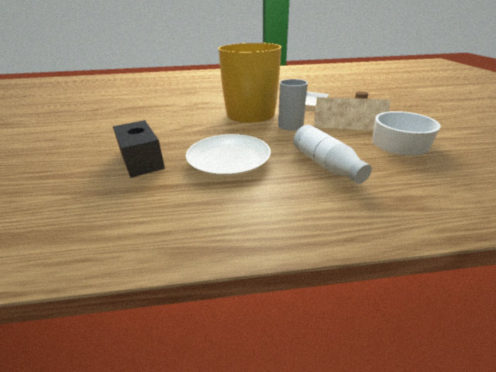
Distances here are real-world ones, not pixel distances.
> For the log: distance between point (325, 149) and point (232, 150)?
0.161 m.
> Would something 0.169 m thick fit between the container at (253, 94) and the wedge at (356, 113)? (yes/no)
No.
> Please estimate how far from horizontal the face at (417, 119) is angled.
86°.
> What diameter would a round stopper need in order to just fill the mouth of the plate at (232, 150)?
0.133 m.
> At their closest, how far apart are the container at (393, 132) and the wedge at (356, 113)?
0.008 m.
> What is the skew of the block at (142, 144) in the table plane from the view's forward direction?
28°.
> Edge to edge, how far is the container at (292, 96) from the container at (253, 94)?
0.023 m.
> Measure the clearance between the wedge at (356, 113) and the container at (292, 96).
0.021 m.
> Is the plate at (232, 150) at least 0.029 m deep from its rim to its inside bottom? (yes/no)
No.
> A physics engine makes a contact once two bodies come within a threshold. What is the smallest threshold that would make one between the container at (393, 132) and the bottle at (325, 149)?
0.096 m.
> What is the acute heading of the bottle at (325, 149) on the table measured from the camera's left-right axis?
64°.
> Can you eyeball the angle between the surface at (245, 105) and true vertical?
5°.
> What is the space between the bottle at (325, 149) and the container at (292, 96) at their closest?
0.079 m.
